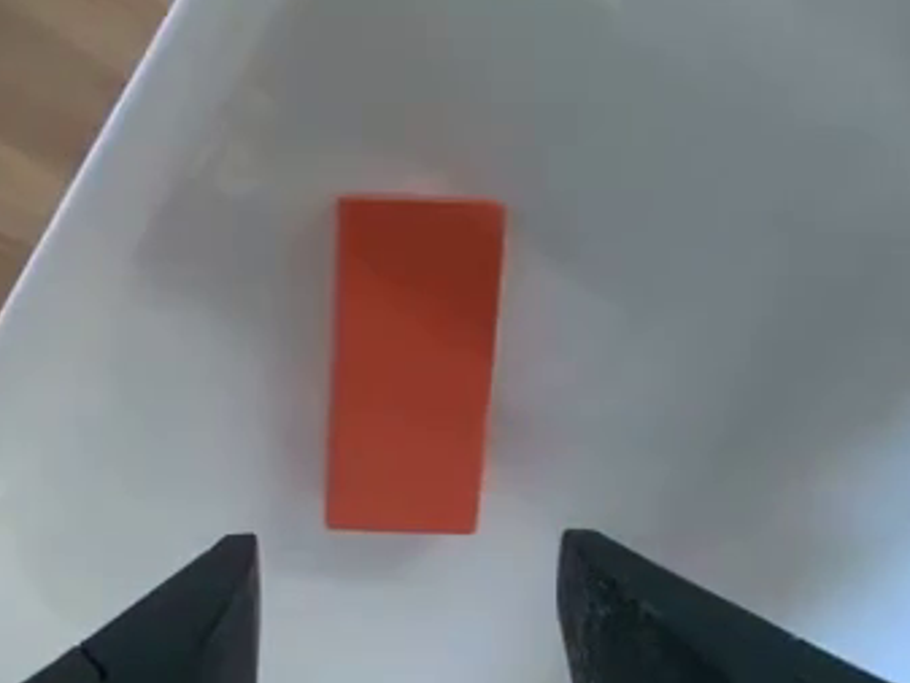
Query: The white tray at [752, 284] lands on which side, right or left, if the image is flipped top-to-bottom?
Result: right
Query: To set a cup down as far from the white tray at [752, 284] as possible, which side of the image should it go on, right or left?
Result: left
